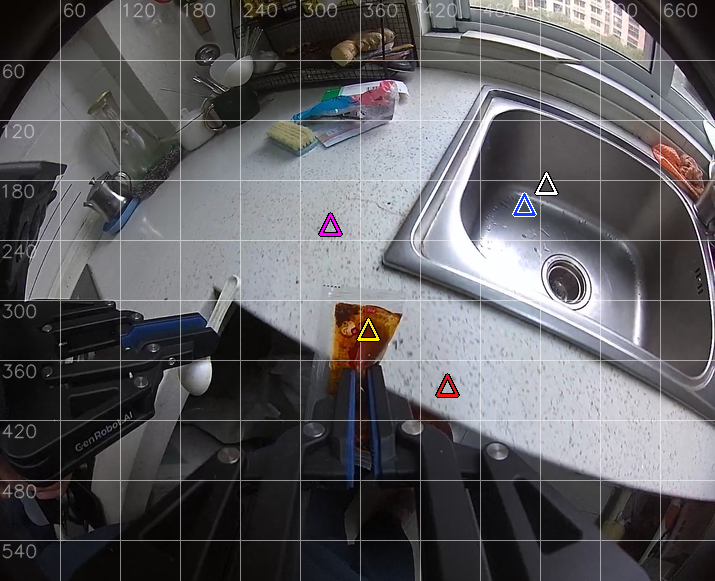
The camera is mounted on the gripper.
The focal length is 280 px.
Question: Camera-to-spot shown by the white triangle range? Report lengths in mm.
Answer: 385 millimeters

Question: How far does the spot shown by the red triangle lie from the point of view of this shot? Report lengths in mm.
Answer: 174 millimeters

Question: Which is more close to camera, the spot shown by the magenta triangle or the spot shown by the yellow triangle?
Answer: the spot shown by the yellow triangle

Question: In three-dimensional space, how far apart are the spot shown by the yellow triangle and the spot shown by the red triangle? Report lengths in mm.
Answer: 86 millimeters

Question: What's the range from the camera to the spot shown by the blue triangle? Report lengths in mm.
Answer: 423 millimeters

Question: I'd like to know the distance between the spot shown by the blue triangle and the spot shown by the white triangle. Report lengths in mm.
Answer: 63 millimeters

